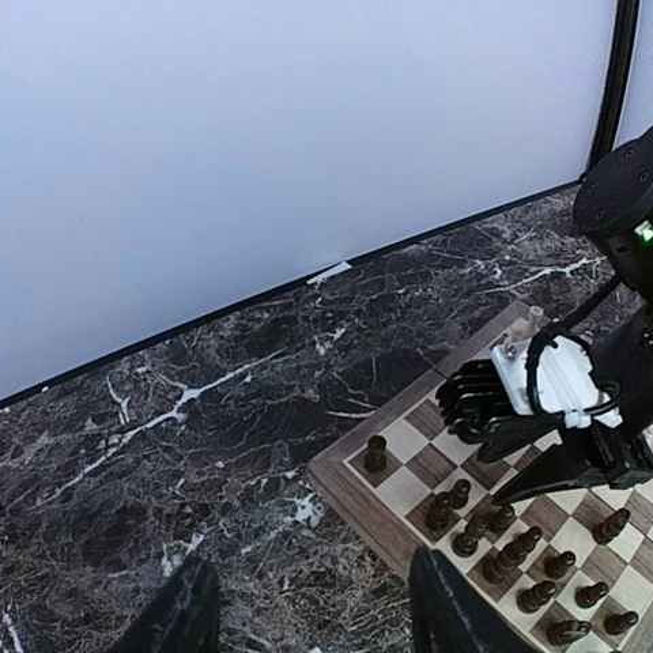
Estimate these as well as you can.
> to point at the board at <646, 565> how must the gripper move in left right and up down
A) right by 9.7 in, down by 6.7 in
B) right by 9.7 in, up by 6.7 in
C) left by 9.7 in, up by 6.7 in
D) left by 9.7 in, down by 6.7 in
A
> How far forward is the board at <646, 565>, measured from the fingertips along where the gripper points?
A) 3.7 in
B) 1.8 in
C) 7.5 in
A
